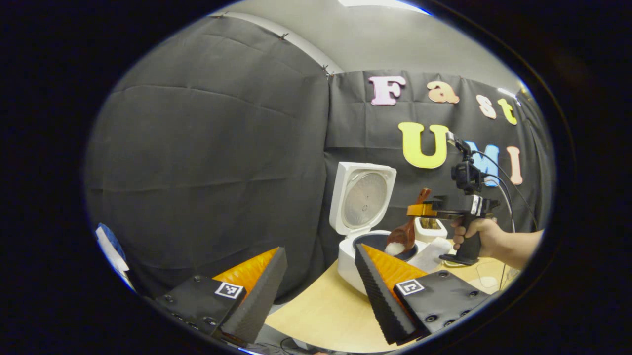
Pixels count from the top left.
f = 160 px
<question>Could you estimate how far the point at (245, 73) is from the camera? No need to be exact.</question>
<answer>The depth is 52 cm.</answer>
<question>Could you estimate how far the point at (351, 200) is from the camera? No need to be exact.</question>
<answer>The depth is 48 cm.</answer>
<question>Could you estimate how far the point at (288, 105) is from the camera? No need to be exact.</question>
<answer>The depth is 82 cm.</answer>
